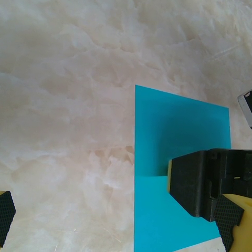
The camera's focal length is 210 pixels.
The sheet seen at column 179, row 132 sits 194 mm from the gripper's fingertips.
